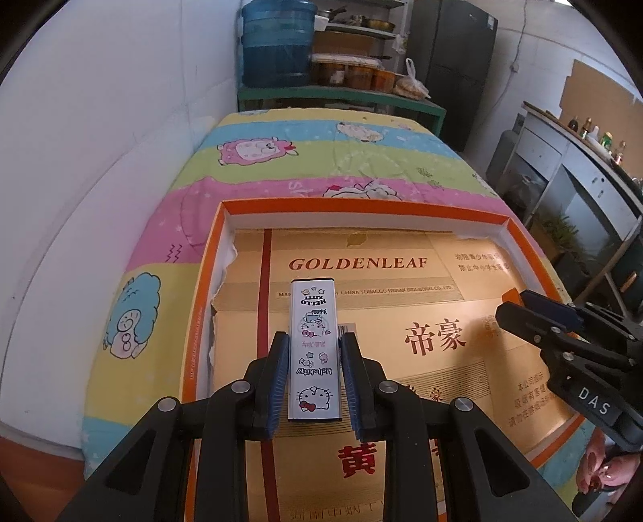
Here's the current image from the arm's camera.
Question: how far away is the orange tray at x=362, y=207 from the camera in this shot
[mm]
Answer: The camera is 199 mm from the orange tray at x=362, y=207.

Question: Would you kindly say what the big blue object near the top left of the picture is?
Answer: It is a large blue plastic water bottle.

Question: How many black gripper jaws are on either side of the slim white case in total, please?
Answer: Two

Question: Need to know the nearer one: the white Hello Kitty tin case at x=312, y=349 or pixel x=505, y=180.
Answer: It looks like the white Hello Kitty tin case at x=312, y=349 is nearer.

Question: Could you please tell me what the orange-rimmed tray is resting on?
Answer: A colourful cartoon-patterned cloth

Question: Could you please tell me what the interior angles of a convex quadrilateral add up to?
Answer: They add up to 360 degrees.

